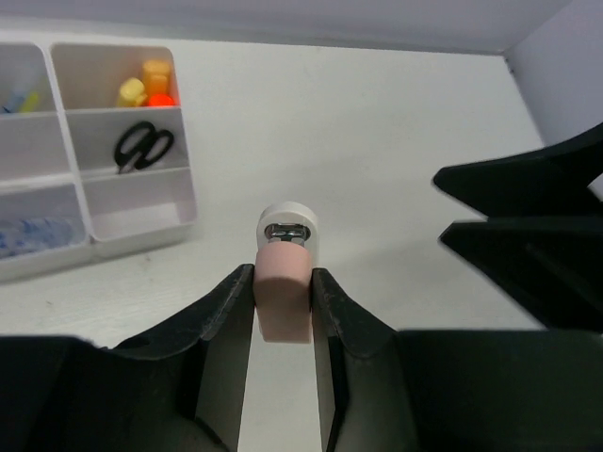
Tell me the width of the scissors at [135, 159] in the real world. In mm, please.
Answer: 56mm
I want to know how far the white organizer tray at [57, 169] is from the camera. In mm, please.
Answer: 356mm
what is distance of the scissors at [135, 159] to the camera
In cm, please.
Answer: 35.8cm
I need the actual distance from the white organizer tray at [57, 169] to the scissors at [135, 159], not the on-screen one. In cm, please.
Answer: 7.6cm
